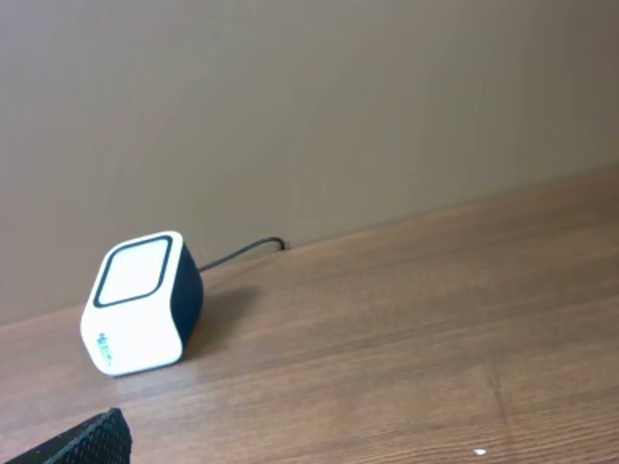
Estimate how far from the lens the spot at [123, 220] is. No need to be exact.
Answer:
Estimated at 65 cm.
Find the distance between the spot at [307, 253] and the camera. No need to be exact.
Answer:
About 62 cm from the camera.
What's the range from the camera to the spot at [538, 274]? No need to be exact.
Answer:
Roughly 43 cm.
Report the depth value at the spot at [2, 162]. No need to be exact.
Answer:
63 cm.
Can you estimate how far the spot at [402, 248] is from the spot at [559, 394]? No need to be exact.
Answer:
~27 cm
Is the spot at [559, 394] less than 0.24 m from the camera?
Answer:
nope
